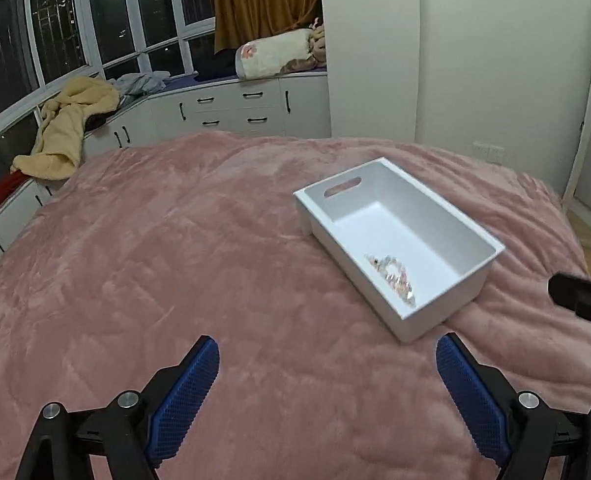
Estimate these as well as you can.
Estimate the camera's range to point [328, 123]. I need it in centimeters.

Approximately 160.4 cm

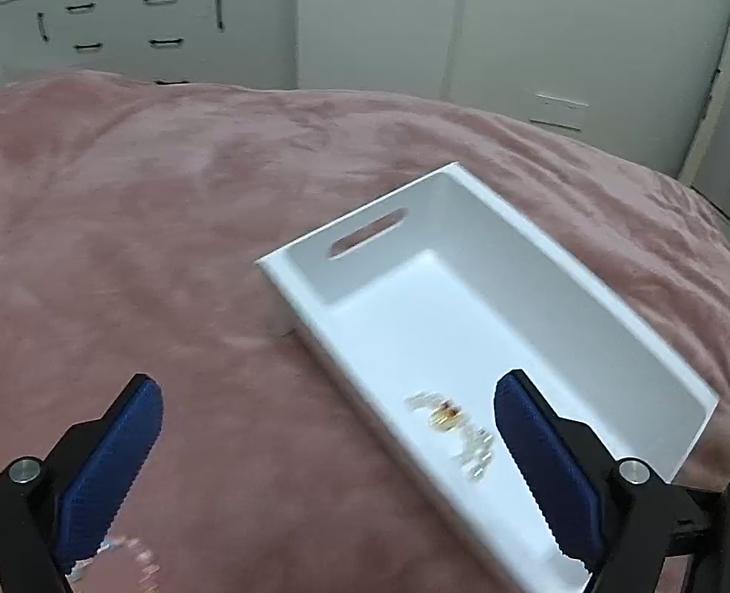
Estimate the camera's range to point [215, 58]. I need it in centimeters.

Approximately 132.8 cm

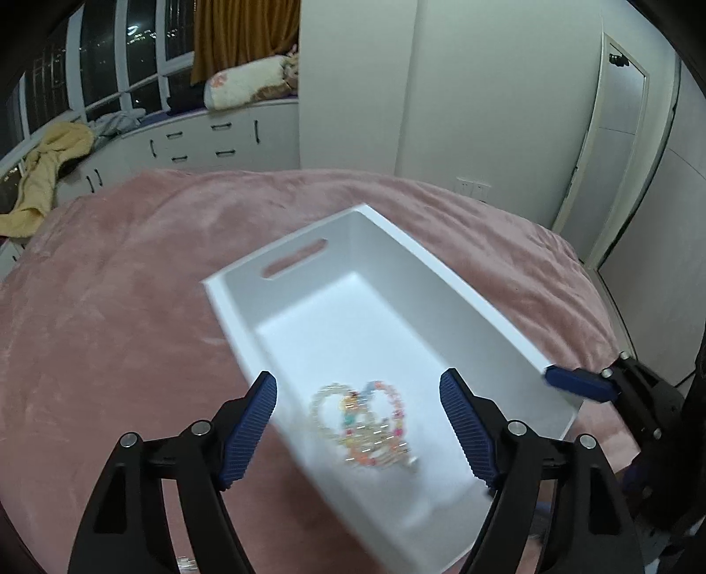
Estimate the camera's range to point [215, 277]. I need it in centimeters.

Approximately 22.0 cm

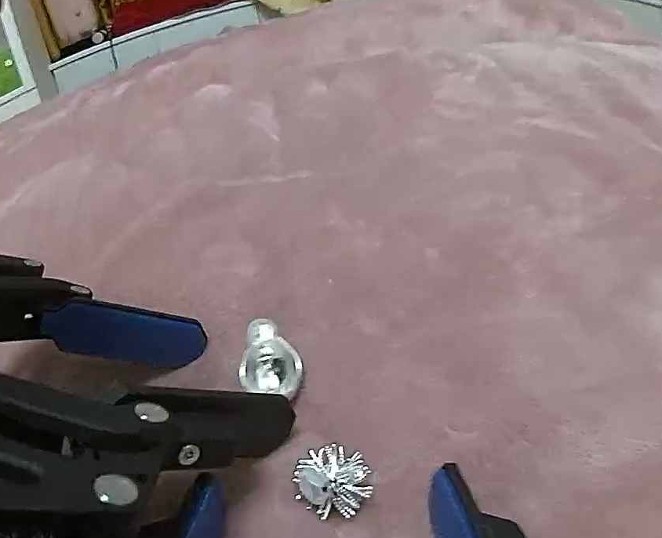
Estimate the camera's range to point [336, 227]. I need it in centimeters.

Approximately 19.5 cm

